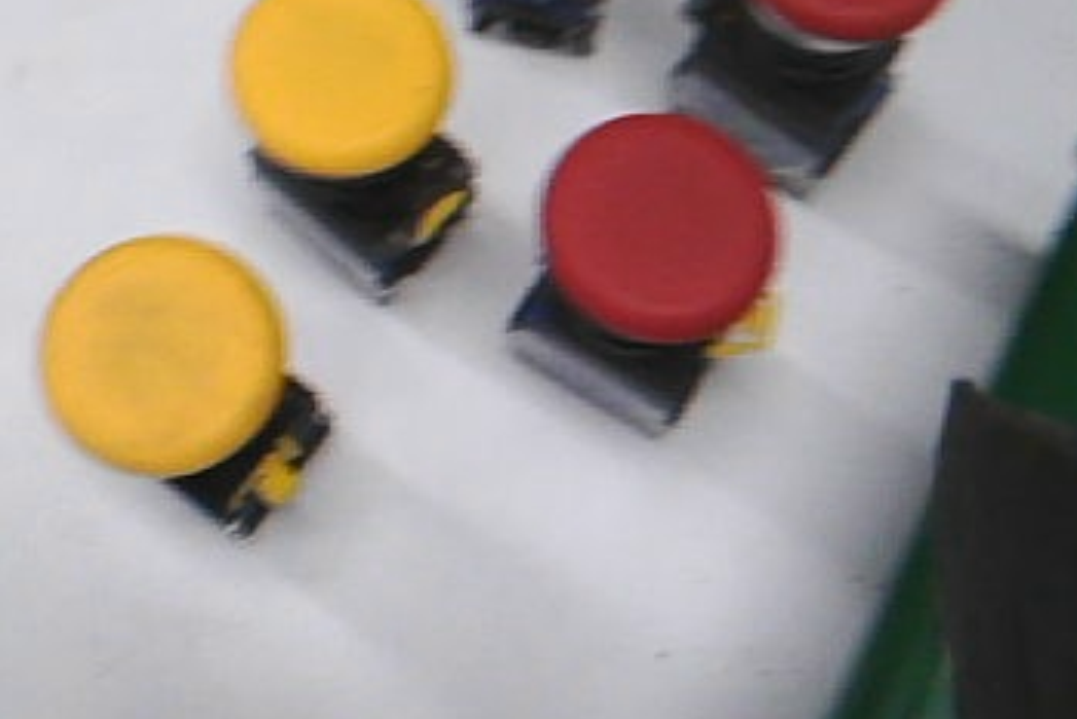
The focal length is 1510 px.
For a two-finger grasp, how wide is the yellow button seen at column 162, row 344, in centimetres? around 3.7 centimetres
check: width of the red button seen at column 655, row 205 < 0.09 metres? yes
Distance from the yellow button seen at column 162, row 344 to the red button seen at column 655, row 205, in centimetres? around 8.0 centimetres
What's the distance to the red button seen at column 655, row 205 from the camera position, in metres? around 0.237 metres
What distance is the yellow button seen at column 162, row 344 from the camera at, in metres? around 0.232 metres
